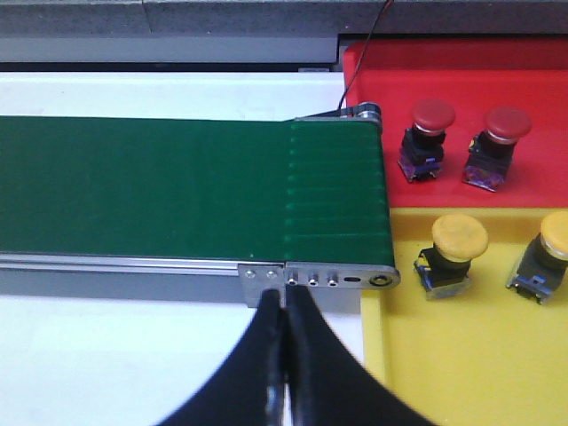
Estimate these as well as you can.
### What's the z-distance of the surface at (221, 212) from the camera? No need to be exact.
Roughly 34 centimeters.

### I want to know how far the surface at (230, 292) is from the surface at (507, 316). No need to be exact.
Roughly 22 centimeters.

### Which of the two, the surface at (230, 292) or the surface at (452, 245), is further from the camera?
The surface at (230, 292).

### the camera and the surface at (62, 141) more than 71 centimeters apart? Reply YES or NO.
NO.

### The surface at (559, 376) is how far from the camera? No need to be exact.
Roughly 32 centimeters.

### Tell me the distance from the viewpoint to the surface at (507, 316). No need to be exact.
Roughly 35 centimeters.

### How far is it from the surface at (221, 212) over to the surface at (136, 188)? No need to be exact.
Roughly 8 centimeters.

